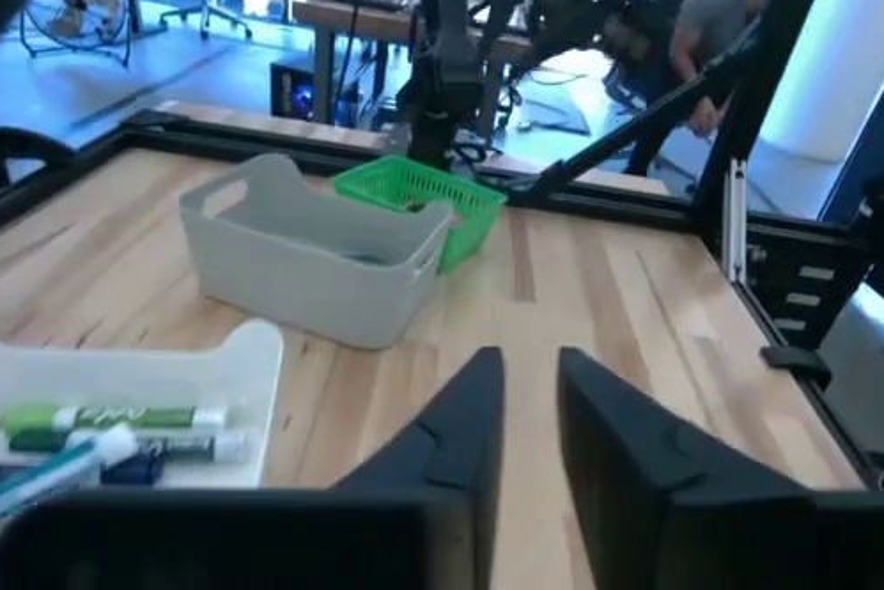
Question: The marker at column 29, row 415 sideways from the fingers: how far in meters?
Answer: left by 0.271 m

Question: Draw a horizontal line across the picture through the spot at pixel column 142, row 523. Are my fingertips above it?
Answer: yes

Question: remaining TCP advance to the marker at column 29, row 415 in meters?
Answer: 0.183 m

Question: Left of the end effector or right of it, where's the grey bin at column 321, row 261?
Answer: left

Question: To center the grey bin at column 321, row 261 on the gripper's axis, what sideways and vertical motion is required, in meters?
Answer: left by 0.125 m, down by 0.073 m

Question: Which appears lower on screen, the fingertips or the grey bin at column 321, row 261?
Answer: the fingertips

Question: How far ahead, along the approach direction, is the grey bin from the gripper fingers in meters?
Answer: 0.292 m

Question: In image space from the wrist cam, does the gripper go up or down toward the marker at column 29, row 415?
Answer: down

